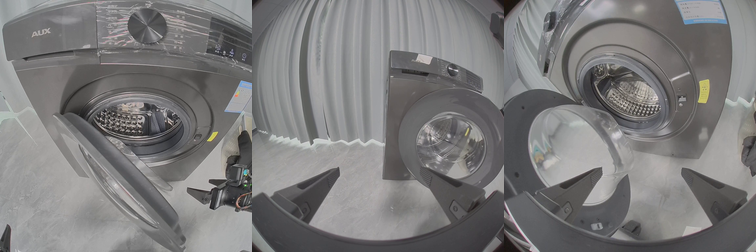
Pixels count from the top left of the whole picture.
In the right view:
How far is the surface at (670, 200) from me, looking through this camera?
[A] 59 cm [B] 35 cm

B

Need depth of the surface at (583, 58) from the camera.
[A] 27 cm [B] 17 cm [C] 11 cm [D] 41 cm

B

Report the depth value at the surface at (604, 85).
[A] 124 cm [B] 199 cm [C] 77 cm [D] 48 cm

D

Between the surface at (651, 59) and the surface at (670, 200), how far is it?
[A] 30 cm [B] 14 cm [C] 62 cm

C

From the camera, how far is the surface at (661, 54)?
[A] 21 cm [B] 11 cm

B

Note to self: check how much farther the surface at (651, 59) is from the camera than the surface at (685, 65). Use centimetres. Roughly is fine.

2 cm.

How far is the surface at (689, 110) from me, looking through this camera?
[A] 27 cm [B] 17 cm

B

